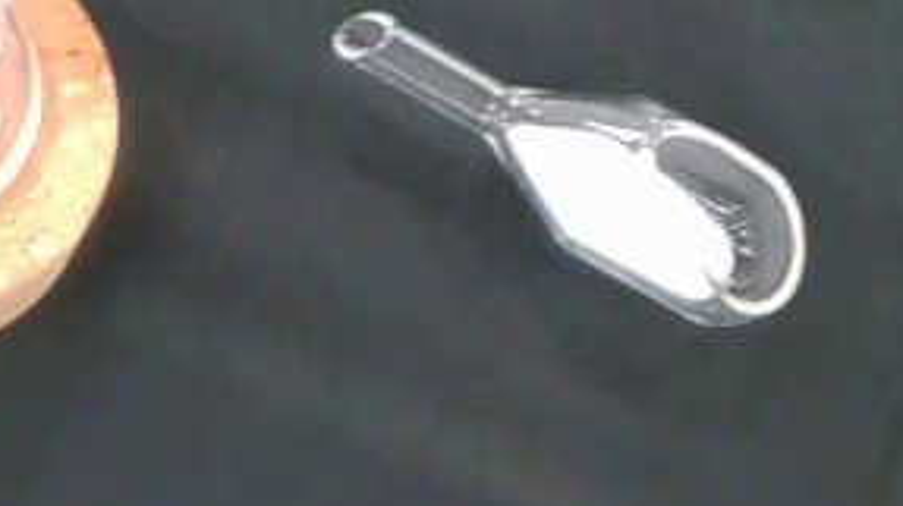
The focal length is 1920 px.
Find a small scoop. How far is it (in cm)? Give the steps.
Pixel: (608, 193)
Opposite edges: (342, 28), (799, 280)
Size in the image = √((799 - 342)² + (280 - 28)²) = 522 px
Real size ≈ 10.8 cm
Distance = focal length × real size / size in the image = 1920 × 10.8 / 522 = 39.7 cm
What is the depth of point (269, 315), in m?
0.376
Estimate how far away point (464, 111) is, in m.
0.393
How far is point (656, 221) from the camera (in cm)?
39.9
